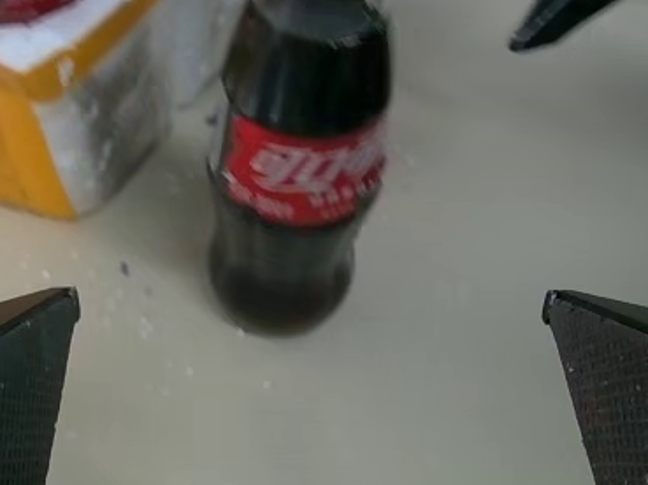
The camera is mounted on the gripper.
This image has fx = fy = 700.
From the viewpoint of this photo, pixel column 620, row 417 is 9 cm away.
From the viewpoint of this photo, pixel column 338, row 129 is 19 cm away.
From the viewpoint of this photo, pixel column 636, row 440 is 8 cm away.
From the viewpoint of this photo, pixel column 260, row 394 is 25 cm away.
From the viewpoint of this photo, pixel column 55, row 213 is 27 cm away.
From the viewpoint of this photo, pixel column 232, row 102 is 19 cm away.
